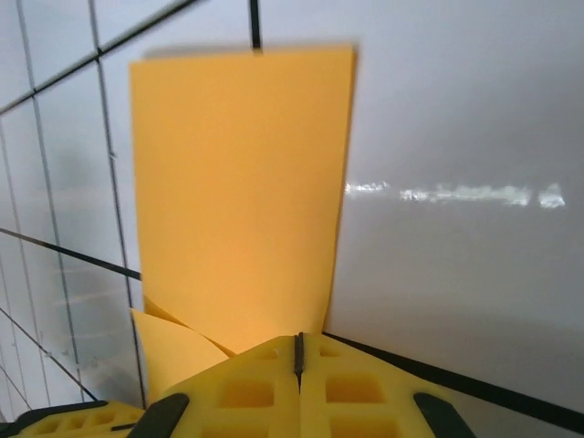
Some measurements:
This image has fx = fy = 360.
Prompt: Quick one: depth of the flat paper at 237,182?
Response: Approx. 11.0 centimeters

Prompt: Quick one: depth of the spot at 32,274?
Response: Approx. 29.7 centimeters

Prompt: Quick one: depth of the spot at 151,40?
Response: Approx. 13.0 centimeters

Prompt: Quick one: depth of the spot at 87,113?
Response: Approx. 17.6 centimeters

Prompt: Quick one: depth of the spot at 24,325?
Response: Approx. 34.9 centimeters

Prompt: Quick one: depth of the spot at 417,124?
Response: Approx. 7.3 centimeters

